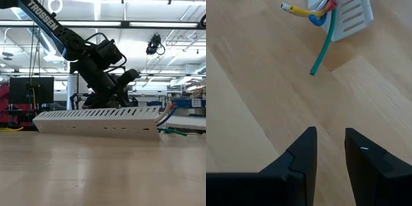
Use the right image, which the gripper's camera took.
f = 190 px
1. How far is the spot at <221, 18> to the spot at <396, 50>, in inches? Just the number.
8.1
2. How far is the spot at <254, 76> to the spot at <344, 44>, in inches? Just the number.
4.2
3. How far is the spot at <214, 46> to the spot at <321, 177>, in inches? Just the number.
6.6
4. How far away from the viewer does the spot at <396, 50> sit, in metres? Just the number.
0.213
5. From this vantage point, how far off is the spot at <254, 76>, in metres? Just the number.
0.183
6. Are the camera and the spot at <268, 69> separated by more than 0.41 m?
No
